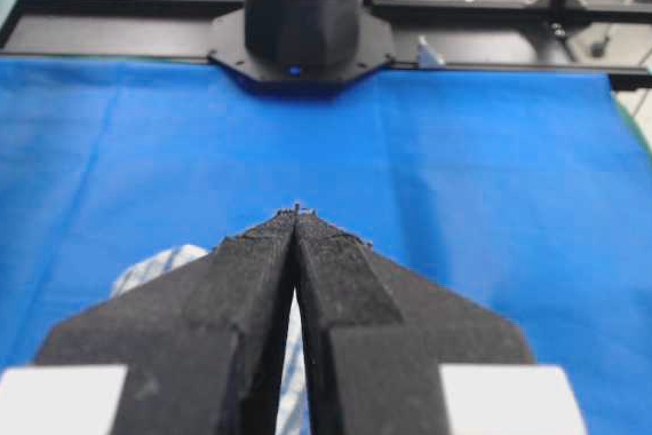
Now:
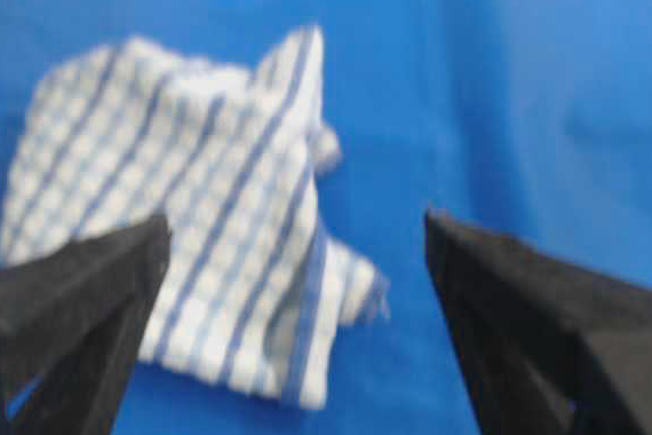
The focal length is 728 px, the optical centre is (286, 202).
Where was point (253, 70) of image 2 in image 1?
hidden
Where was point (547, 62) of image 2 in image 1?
[477, 263]
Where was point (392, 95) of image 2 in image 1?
hidden
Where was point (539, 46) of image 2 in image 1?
[471, 253]
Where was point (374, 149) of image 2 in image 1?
hidden
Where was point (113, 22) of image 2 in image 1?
[161, 240]
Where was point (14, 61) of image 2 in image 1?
[89, 266]
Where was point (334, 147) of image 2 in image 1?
hidden
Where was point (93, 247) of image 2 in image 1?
on the gripper
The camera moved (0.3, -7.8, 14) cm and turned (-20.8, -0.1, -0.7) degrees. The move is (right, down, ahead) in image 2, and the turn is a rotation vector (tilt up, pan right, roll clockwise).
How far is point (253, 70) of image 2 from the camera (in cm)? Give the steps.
Same point in image 1: hidden, so can't triangulate
Estimated depth ≈ 41.8 cm
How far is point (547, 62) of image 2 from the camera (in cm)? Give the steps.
Same point in image 1: (477, 263)
Lens distortion: small
Without the rotation = (477, 263) rotated by (20.8, 0.1, 0.7) degrees = (486, -4)
Shift in y = -4 − 62 = -66 px
Pixels from centre = -4 − 202 = -206 px
Depth = (focal length × move down − pixels from centre × move ahead) ÷ shift = (728 × (-7.8) − (-206) × 14) ÷ (-66) = (-5678.4 − (-2884)) ÷ (-66) = -2794.4 ÷ (-66) = 42.3 cm
